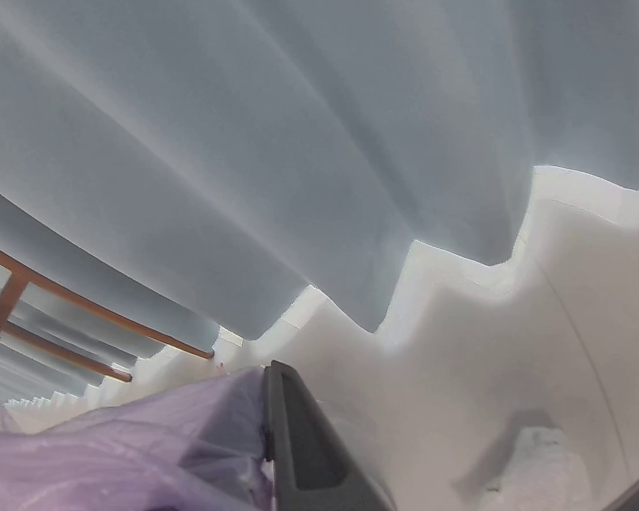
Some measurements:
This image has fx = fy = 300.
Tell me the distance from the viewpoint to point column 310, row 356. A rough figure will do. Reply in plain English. 46 centimetres.
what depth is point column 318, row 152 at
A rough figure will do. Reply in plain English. That's 24 centimetres.
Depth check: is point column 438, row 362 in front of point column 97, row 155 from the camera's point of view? no
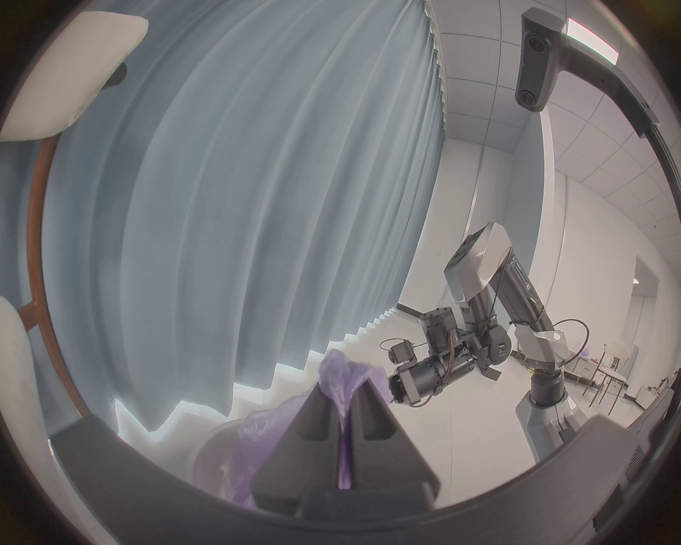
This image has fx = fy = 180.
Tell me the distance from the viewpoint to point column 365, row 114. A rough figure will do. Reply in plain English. 55 centimetres.
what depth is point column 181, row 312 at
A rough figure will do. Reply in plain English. That's 33 centimetres.
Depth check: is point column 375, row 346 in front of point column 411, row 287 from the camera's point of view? yes
